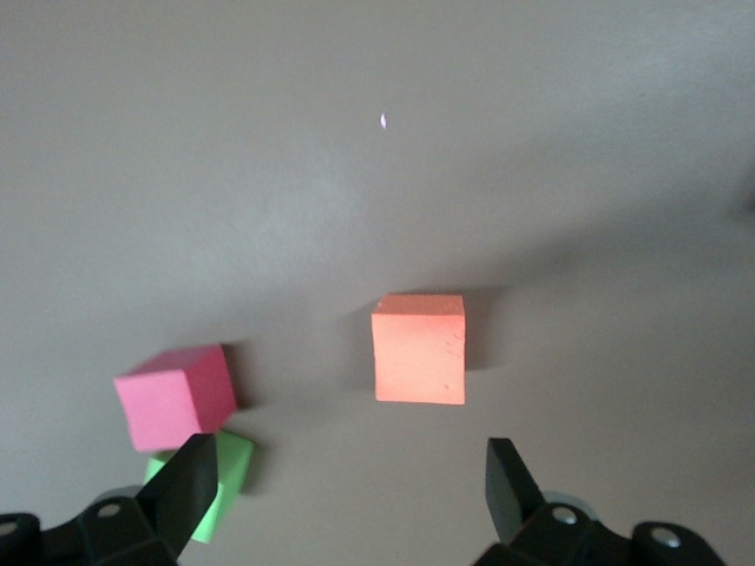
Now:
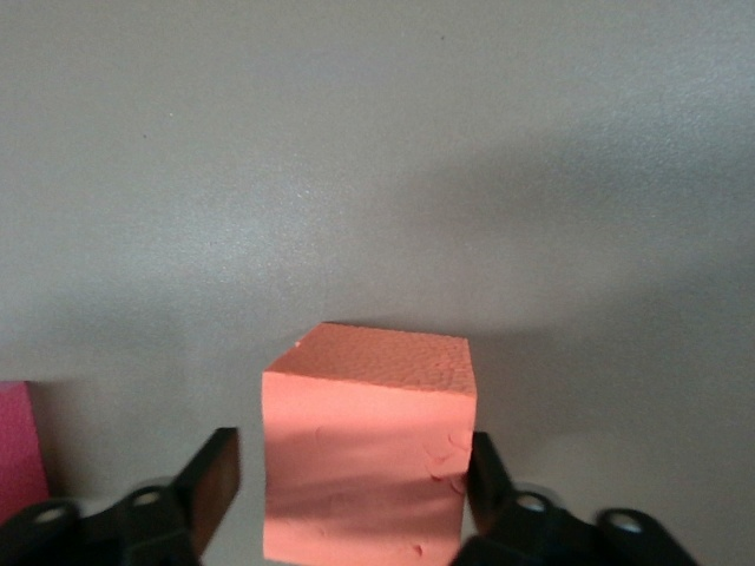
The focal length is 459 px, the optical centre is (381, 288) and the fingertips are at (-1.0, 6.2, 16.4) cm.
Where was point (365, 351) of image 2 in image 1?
[412, 303]
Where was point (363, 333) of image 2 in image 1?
[409, 296]
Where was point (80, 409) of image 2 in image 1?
[253, 357]
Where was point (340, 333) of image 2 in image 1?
[398, 297]
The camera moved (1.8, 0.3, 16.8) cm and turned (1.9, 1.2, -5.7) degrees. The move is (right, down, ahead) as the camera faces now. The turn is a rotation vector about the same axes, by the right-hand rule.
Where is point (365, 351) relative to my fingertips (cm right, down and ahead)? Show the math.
Match in image 1: (412, 303)
Lens distortion: small
Corrected for the turn = (412, 303) rotated by (-1.9, -1.2, 5.7) degrees = (400, 321)
Disparity in x = 400 − 365 = 35 px
Pixels from centre = 400 − 381 = 19 px
Depth = (focal length × move right − pixels from centre × move ahead) / disparity = (459 × 1.8 − 19 × 16.8) / 35 = (826.2 − 319.2) / 35 = 507 / 35 = 14.5 cm
Right of the camera = (x − centre x) × depth / focal length = (365 − 381) × 14.5 / 459 = -0.5 cm
Down from the camera = (y − centre y) × depth / focal length = (351 − 288) × 14.5 / 459 = 2.0 cm
Offset = (right, down, depth) − fingertips = (-0.5, 2.0, 14.5) − (-1.0, 6.2, 16.4) = (0.5, -4.2, -1.9) cm
Between the fingers? no
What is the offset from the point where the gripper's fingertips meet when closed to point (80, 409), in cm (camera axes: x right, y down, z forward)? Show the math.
Match in image 1: (253, 357)
Lens distortion: small
Corrected for the turn = (253, 357) rotated by (-1.9, -1.2, 5.7) degrees = (235, 359)
Disparity in x = 235 − 80 = 155 px
Pixels from centre = 235 − 381 = -146 px
Depth = (focal length × move right − pixels from centre × move ahead) / disparity = (459 × 1.8 − (-146) × 16.8) / 155 = (826.2 − (-2452.8)) / 155 = 3279 / 155 = 21.2 cm
Right of the camera ≈ -14.1 cm
Down from the camera ≈ 5.7 cm
Offset = (right, down, depth) − fingertips = (-14.1, 5.7, 21.2) − (-1.0, 6.2, 16.4) = (-13.1, -0.5, 4.8) cm
Between the fingers? no
